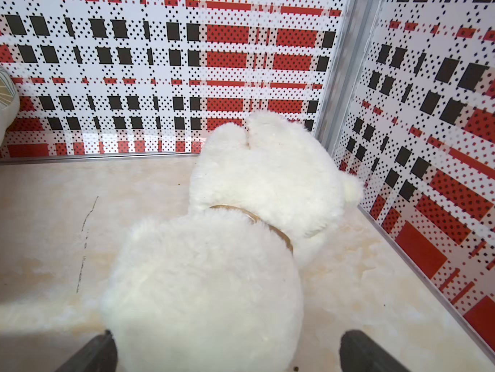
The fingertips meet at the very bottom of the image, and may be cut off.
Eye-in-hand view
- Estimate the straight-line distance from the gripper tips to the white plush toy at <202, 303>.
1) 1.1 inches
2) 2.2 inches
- 1
